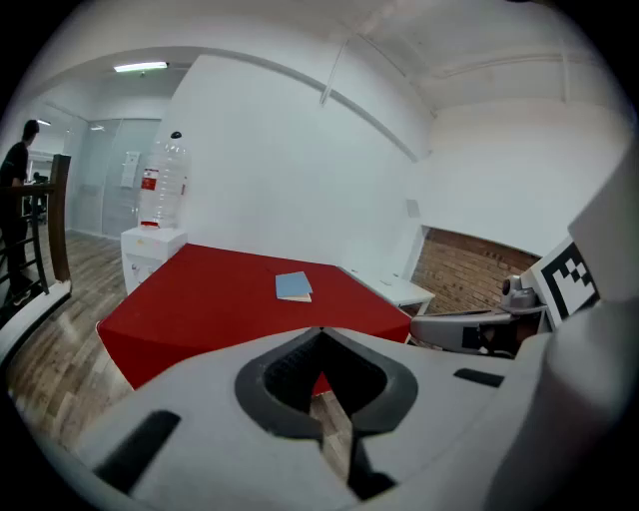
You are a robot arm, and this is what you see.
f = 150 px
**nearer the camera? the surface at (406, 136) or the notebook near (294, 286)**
the notebook near (294, 286)

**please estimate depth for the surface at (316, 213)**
3.7 ft

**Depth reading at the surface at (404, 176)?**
4.6 ft

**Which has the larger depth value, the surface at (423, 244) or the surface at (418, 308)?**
the surface at (423, 244)

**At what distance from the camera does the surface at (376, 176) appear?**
4.2 ft

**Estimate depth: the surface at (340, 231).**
4.2 ft

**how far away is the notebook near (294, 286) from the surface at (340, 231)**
2.5 ft

